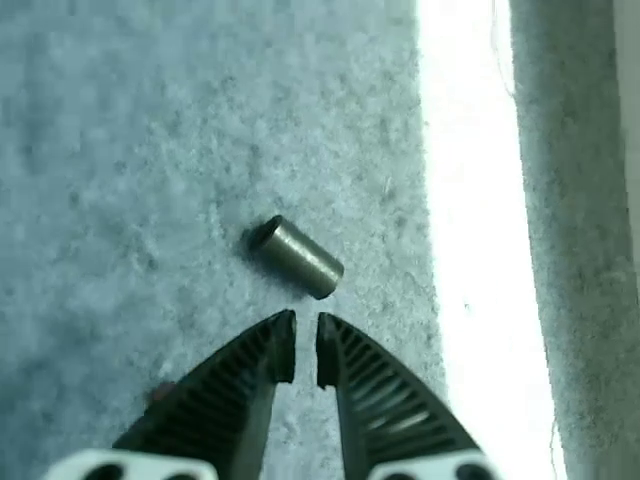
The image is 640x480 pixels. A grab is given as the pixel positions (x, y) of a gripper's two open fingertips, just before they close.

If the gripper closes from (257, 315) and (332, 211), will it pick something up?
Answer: Yes

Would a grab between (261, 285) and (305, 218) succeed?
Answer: Yes

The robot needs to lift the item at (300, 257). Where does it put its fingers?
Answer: [[267, 300], [318, 219]]

